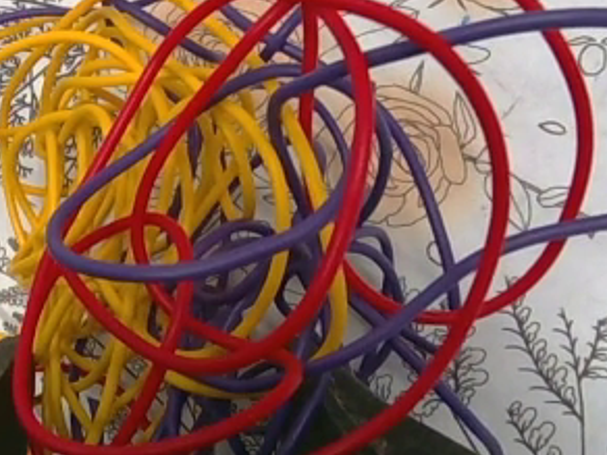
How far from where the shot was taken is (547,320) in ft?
0.494

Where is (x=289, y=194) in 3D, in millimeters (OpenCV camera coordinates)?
(-2, -5, 121)

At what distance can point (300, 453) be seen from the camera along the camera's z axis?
0.121 m

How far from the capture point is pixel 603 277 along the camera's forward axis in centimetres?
15.0

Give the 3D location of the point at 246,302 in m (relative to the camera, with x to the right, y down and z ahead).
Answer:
(-0.009, 0.011, 0.124)

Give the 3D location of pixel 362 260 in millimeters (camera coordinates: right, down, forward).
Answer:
(11, 6, 159)

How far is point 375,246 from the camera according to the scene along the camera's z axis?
15.9 centimetres

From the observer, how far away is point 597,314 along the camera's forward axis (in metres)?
0.149

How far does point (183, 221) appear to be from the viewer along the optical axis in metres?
0.127

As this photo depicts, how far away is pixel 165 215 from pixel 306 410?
35 mm

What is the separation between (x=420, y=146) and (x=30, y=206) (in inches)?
3.20

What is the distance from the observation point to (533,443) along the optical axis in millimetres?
149

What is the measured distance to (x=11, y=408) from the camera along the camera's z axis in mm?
118

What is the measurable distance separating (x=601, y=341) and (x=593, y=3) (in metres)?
0.059

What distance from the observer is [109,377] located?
0.405ft
